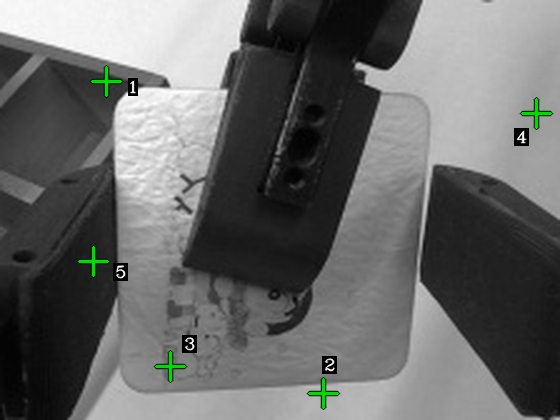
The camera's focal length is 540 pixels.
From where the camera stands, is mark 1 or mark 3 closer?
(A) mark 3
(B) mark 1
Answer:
A
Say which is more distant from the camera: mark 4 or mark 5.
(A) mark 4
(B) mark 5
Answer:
A
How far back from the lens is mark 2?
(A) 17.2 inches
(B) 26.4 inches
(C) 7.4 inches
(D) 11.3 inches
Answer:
C
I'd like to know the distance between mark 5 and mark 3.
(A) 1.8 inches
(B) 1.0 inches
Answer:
B
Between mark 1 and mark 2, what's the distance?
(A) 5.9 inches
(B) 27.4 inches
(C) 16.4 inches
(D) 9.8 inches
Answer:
A
